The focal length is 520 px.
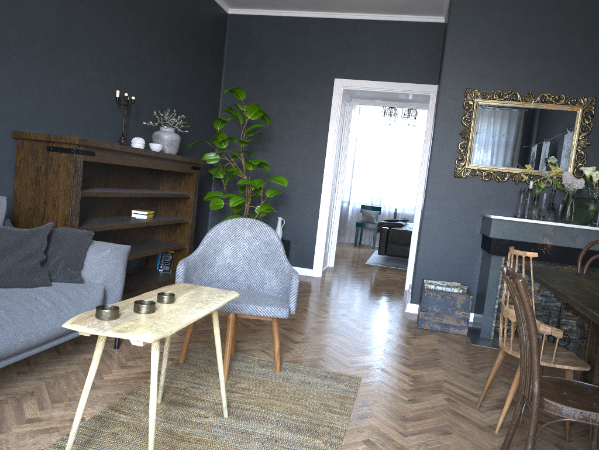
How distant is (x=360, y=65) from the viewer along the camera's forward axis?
19.1ft

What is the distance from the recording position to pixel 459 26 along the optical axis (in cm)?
451

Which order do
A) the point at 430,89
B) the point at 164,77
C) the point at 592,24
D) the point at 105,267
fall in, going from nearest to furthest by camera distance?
the point at 105,267
the point at 592,24
the point at 164,77
the point at 430,89

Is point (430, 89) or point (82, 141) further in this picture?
point (430, 89)

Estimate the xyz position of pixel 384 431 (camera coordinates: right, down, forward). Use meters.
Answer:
(0.38, 0.87, 2.29)

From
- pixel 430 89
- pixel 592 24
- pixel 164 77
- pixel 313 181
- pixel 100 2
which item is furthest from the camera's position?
pixel 313 181

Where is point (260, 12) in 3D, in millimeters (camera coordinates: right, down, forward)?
(-459, -2568, 6030)

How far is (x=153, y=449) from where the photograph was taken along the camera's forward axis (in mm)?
1617

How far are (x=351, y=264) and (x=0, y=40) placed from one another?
209 inches

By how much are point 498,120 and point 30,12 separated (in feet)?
11.9

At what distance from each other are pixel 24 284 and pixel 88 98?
1.89 metres

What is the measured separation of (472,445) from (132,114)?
11.9 ft

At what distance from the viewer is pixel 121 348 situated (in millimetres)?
2965

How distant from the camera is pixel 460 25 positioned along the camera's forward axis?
14.8 ft

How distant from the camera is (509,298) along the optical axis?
4.52 meters

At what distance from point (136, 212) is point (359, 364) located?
2.29 metres

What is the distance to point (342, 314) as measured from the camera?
14.3 feet

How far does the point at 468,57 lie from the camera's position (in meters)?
4.51

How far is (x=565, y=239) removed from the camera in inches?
153

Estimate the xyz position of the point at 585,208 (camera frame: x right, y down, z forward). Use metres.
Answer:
(2.27, -0.19, 4.11)

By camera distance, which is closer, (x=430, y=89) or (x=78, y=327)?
(x=78, y=327)

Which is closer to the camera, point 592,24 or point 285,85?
point 592,24

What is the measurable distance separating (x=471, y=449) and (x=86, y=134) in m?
3.28
